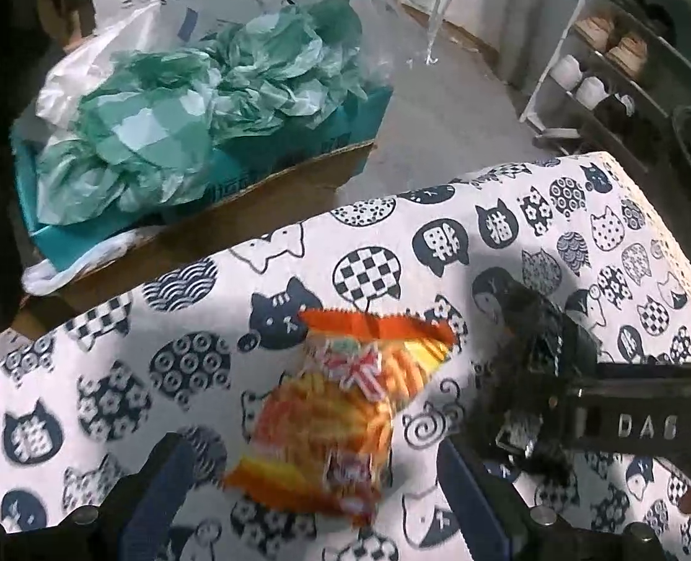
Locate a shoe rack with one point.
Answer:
[626, 60]

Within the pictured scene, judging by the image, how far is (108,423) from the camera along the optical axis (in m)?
0.15

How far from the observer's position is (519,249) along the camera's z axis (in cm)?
24.8

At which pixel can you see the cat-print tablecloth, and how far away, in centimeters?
(190, 316), 17.9 centimeters

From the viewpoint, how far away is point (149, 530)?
65 millimetres

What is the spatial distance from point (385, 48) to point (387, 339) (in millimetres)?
250

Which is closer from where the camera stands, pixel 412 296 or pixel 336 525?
pixel 336 525

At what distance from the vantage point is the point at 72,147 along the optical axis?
248mm

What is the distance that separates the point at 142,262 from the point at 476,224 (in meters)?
0.26

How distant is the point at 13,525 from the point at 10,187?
23.7 cm

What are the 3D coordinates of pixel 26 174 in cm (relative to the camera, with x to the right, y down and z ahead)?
(-25.4, -10.0, 22.1)

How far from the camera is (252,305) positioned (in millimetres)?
190

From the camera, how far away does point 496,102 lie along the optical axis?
1078 millimetres

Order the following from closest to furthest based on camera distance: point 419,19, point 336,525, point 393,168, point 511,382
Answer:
point 336,525 → point 511,382 → point 419,19 → point 393,168

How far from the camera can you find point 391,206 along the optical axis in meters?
0.23

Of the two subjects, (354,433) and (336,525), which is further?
(336,525)

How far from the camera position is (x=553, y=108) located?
945 mm

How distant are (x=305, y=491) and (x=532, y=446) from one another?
0.407ft

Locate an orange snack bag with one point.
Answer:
[336,419]

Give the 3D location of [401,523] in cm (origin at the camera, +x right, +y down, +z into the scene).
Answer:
(3.1, 12.1, 16.2)
